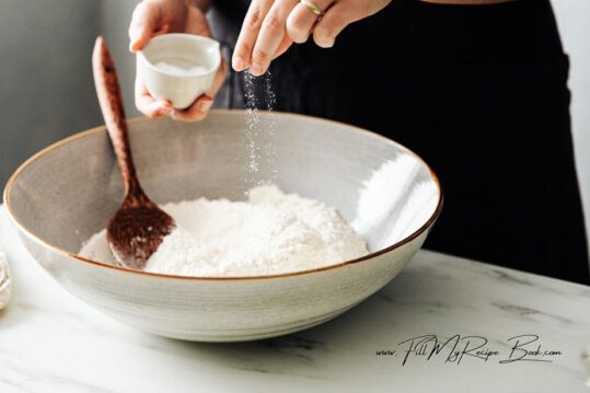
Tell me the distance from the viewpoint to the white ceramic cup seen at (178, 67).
895 mm
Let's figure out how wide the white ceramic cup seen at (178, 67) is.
68 mm
